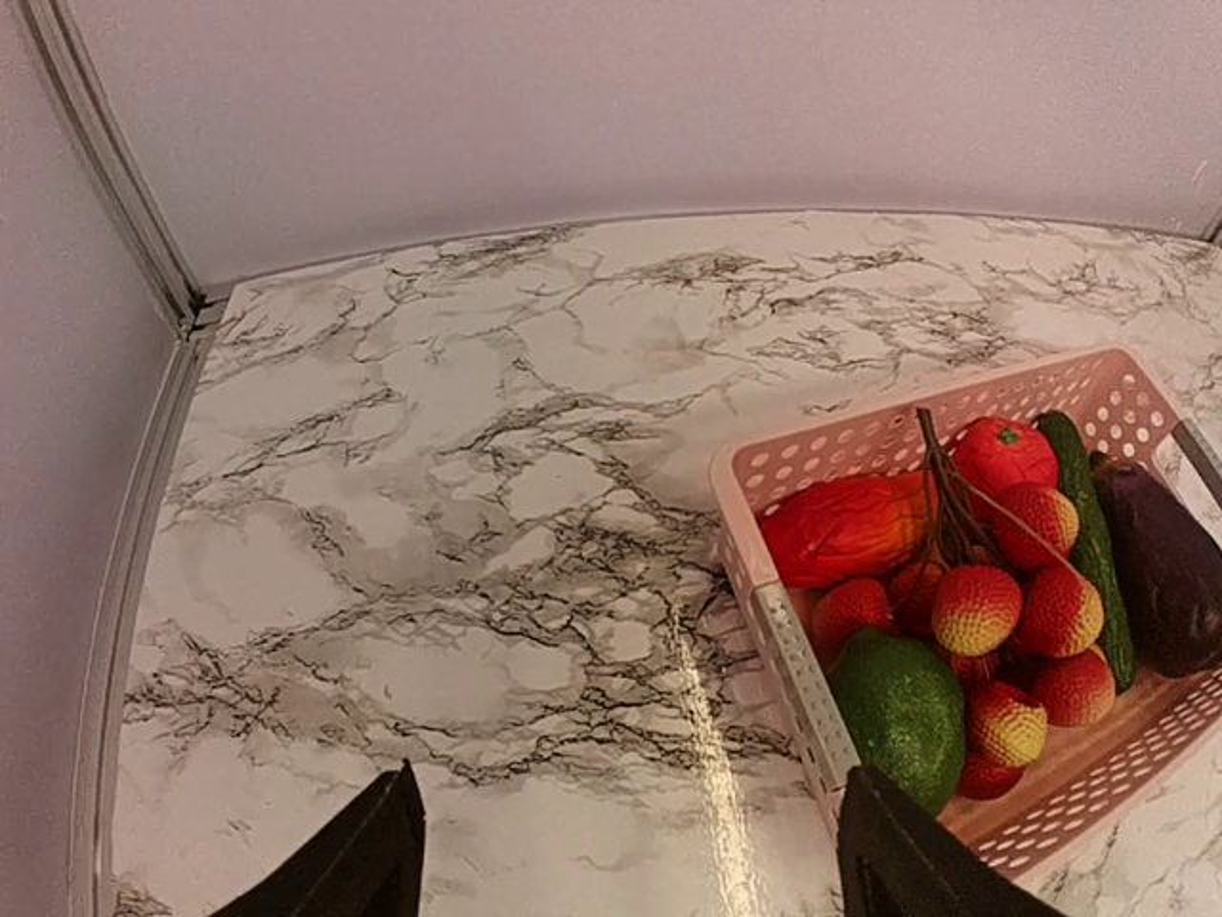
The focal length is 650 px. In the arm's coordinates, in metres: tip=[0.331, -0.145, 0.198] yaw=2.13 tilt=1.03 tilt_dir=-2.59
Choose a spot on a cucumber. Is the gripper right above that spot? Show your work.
Cucumber: at (1093, 553)
Going straight down, the gripper lands at: (629, 840)
Offset right in the picture ≈ 0.250 m
Offset up in the picture ≈ 0.110 m
Picture right, in the arm's axes = (cos(yaw), sin(yaw)) = (cos(2.13), sin(2.13)) = (-0.531, 0.848)
Picture up, in the arm's axes = (-sin(yaw), cos(yaw)) = (-0.848, -0.531)
Move = offset right × picture right + offset up × picture up = 0.250 × (-0.531, 0.848) + 0.110 × (-0.848, -0.531) = (-0.226, 0.154) m
New position = tip + move = (0.331, -0.145) + (-0.226, 0.154) = (0.105, 0.009) m
Distance to move = √((-0.226)² + 0.154²) = 0.273 m
Lined up (within 0.02 m)? 0.273 ≥ 0.02, so no
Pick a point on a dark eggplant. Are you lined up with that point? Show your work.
Dark eggplant: at (1169, 562)
Going straight down, the gripper lands at: (629, 840)
Offset right in the picture ≈ 0.283 m
Offset up in the picture ≈ 0.090 m
Picture right, in the arm's axes = (cos(yaw), sin(yaw)) = (cos(2.13), sin(2.13)) = (-0.531, 0.848)
Picture up, in the arm's axes = (-sin(yaw), cos(yaw)) = (-0.848, -0.531)
Move = offset right × picture right + offset up × picture up = 0.283 × (-0.531, 0.848) + 0.090 × (-0.848, -0.531) = (-0.227, 0.192) m
New position = tip + move = (0.331, -0.145) + (-0.227, 0.192) = (0.104, 0.047) m
Distance to move = √((-0.227)² + 0.192²) = 0.297 m
Lined up (within 0.02 m)? 0.297 ≥ 0.02, so no
